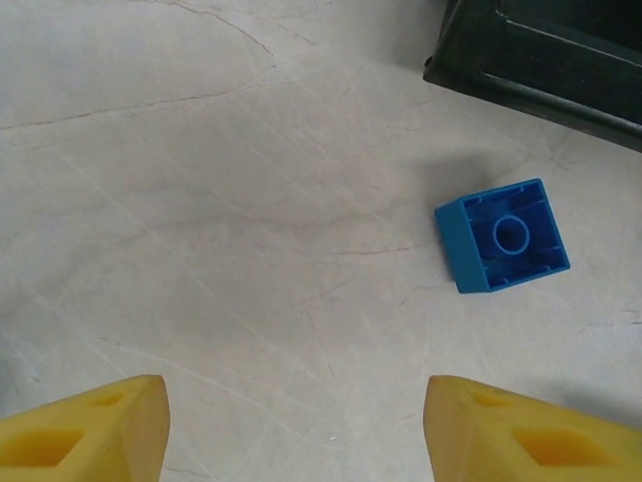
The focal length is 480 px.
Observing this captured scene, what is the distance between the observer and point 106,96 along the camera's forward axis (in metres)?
0.16

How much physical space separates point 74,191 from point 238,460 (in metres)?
0.10

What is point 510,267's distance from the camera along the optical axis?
0.17 metres

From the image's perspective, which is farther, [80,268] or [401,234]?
[401,234]

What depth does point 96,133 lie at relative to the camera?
0.519ft

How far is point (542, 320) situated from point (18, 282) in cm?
18.3

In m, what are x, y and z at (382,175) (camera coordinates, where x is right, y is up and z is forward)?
(0.022, 0.024, 0.178)

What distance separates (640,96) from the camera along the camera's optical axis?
0.16 metres

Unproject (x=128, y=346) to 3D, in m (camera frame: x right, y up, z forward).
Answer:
(-0.062, -0.034, 0.151)

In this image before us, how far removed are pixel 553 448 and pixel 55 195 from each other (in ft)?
0.50

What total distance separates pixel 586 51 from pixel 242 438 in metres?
0.16

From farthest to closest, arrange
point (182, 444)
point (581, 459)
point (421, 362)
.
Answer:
point (421, 362) > point (182, 444) > point (581, 459)

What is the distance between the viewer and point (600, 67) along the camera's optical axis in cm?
15.1

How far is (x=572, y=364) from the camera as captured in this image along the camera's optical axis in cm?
18.3

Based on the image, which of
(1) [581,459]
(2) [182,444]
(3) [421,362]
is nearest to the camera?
(1) [581,459]

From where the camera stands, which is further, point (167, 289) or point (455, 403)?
point (167, 289)

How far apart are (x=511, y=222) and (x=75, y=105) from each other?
15.4cm

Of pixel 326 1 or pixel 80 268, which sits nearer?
pixel 80 268

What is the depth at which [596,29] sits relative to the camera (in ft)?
0.68

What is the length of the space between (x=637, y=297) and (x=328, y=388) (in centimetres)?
12.8

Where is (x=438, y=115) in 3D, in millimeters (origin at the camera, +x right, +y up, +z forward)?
(45, 49, 186)

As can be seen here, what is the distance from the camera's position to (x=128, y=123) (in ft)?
0.53

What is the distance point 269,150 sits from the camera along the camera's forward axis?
170 mm
